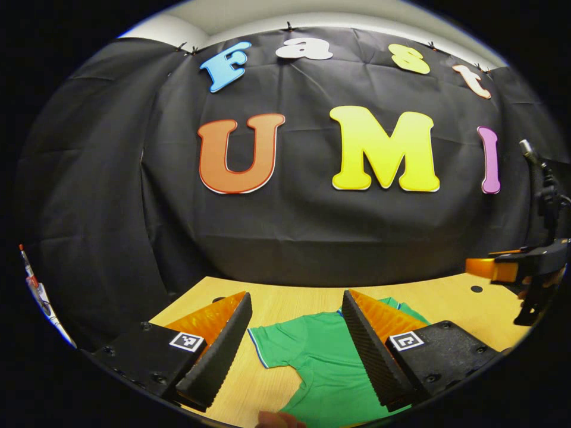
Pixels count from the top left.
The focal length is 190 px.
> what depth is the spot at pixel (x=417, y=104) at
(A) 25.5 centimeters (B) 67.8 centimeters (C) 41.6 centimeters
C
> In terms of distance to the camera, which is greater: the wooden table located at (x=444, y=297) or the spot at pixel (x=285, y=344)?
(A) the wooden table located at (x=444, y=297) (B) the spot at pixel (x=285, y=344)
A
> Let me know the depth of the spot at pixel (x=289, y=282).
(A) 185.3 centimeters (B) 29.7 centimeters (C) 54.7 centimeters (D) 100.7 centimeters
C
